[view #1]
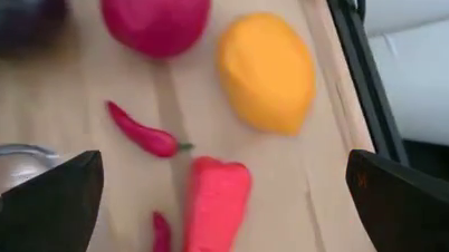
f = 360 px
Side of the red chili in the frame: left.
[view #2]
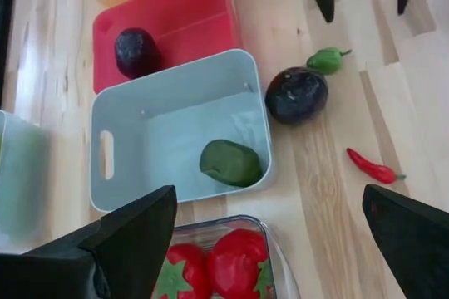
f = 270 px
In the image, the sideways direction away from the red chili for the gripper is left.
